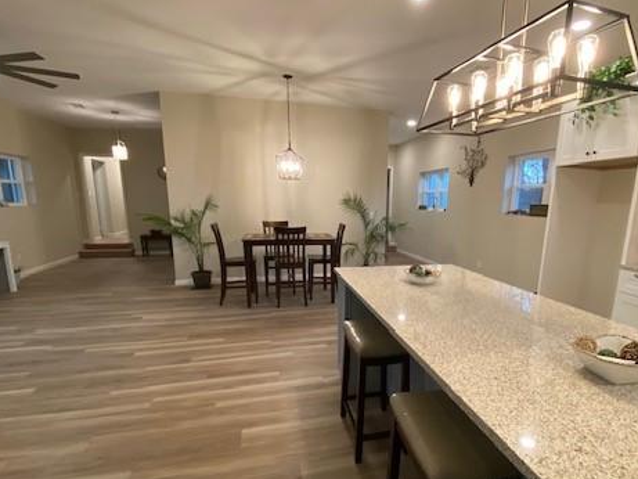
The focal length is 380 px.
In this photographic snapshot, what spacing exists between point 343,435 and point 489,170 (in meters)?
4.76

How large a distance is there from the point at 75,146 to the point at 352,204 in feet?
20.2

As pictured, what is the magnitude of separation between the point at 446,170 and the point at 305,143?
275 centimetres

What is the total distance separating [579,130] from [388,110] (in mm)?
3179

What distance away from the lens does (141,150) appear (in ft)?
29.5

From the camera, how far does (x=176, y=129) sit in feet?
18.5

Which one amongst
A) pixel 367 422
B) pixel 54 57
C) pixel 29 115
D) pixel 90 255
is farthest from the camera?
pixel 90 255

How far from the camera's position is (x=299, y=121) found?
19.4 feet

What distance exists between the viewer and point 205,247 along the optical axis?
19.4 ft

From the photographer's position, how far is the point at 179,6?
10.2 ft

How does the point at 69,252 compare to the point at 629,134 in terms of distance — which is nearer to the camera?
the point at 629,134

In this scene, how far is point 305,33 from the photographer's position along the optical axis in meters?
3.43

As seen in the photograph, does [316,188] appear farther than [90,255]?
No

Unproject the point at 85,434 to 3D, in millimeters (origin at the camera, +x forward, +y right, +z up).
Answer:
(2263, -1333, -1137)

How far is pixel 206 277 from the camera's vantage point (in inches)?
224

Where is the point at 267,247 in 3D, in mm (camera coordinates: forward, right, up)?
(5177, -643, -128)

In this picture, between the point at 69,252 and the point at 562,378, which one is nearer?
the point at 562,378

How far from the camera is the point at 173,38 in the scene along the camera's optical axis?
3698 mm

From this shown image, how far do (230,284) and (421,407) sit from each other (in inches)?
165

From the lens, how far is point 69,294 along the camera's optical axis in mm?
5485

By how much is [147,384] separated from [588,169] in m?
4.32

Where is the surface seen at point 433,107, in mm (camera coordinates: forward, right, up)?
(5579, 1727, 1918)

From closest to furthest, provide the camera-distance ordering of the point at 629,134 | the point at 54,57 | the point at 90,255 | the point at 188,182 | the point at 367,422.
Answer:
the point at 367,422 → the point at 629,134 → the point at 54,57 → the point at 188,182 → the point at 90,255
